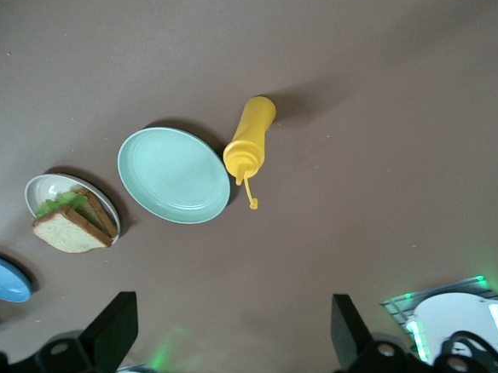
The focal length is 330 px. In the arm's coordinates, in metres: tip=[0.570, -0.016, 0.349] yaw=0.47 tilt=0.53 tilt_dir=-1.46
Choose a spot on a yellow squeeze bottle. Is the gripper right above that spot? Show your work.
Yellow squeeze bottle: at (245, 152)
Spot straight below the gripper: (299, 79)
Error right in the image ≈ -0.043 m
Error up in the image ≈ -0.036 m
Image right, in the arm's axes = (cos(yaw), sin(yaw)) = (cos(0.47), sin(0.47)) = (0.892, 0.453)
Image up, in the arm's axes = (-sin(yaw), cos(yaw)) = (-0.453, 0.892)
Move = error right × image right + error up × image up = -0.043 × (0.892, 0.453) + (-0.036) × (-0.453, 0.892) = (-0.022, -0.052) m
Goal = tip + move = (0.570, -0.016) + (-0.022, -0.052) = (0.548, -0.068) m
Distance to move = √((-0.022)² + (-0.052)²) = 0.056 m
Lined up (within 0.02 m)? 0.056 ≥ 0.02, so no
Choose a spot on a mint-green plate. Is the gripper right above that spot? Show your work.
Mint-green plate: at (170, 172)
Spot straight below the gripper: (299, 79)
Error right in the image ≈ -0.214 m
Error up in the image ≈ -0.176 m
Image right, in the arm's axes = (cos(yaw), sin(yaw)) = (cos(0.47), sin(0.47)) = (0.892, 0.453)
Image up, in the arm's axes = (-sin(yaw), cos(yaw)) = (-0.453, 0.892)
Move = error right × image right + error up × image up = -0.214 × (0.892, 0.453) + (-0.176) × (-0.453, 0.892) = (-0.111, -0.254) m
Goal = tip + move = (0.570, -0.016) + (-0.111, -0.254) = (0.459, -0.270) m
Distance to move = √((-0.111)² + (-0.254)²) = 0.277 m
Lined up (within 0.02 m)? 0.277 ≥ 0.02, so no
